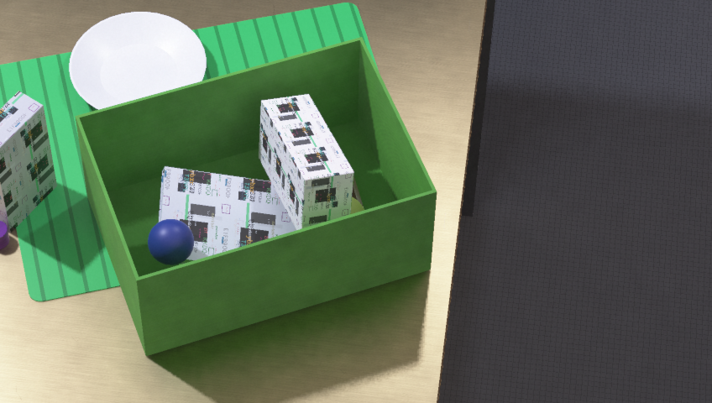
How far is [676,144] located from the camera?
3.764 m

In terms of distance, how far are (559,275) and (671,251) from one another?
20.4 centimetres

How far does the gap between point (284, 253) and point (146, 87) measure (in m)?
0.428

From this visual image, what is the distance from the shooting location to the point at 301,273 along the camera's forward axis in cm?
257.3

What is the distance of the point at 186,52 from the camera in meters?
2.862

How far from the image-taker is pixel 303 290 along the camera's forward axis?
260.5 cm

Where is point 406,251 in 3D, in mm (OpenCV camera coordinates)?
(64, 63, 2621)

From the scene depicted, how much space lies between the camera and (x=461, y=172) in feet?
9.087

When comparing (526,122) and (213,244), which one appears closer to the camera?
(213,244)

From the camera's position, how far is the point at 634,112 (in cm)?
380.6

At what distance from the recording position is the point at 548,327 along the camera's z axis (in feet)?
11.592

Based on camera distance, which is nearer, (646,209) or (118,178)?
(118,178)

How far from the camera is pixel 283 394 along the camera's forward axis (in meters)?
2.569

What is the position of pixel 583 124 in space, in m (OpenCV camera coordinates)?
(0.411, -0.139, 3.787)

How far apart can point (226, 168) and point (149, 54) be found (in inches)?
8.72

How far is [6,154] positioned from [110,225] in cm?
16.0

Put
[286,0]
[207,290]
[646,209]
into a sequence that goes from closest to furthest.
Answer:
[207,290]
[286,0]
[646,209]
